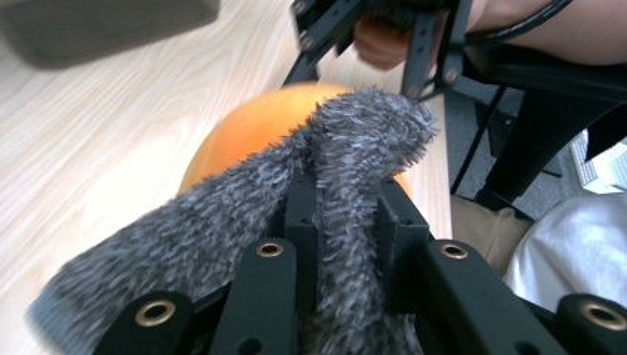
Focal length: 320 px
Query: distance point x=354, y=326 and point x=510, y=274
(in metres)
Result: 0.317 m
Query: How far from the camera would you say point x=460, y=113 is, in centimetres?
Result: Point x=460, y=113 sits about 142.3 cm away.
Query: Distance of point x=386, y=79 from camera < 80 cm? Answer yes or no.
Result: yes
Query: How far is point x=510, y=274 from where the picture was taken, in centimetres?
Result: Close to 32.0 cm.
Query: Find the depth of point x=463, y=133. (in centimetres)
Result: 134.6 cm or so.
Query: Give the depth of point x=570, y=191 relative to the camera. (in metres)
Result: The depth is 1.216 m.
